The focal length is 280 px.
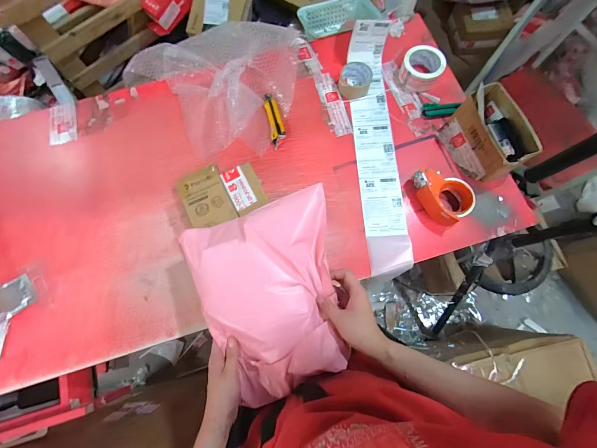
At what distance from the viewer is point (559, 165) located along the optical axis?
0.782 m

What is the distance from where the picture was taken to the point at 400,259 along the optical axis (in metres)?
0.661

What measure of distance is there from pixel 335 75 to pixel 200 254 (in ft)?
2.180

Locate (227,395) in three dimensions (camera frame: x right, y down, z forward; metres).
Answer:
(-0.115, 0.278, 0.459)

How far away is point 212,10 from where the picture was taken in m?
1.203

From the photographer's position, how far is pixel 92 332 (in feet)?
2.081

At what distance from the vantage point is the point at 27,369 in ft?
2.039

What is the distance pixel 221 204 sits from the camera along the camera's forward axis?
61.2 centimetres

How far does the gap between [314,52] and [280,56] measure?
0.144 m

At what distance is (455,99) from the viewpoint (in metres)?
0.792

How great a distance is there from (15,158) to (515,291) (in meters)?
1.861

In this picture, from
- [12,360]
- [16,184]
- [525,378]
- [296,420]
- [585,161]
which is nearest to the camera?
[296,420]

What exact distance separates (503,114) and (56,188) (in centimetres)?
112.6

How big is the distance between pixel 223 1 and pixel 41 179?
40.03 inches

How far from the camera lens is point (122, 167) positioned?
29.19 inches

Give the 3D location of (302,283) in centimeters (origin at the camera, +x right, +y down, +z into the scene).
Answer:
(0.7, 10.7, 51.0)

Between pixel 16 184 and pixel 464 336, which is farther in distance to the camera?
pixel 464 336

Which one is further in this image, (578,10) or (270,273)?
(578,10)

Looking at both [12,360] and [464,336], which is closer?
[12,360]

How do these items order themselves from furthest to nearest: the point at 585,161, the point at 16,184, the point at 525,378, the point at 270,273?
the point at 585,161, the point at 525,378, the point at 16,184, the point at 270,273

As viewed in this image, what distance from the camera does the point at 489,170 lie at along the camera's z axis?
66.6cm

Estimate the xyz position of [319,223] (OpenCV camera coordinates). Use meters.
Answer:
(0.039, 0.000, 0.534)

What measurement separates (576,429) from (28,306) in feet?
3.138
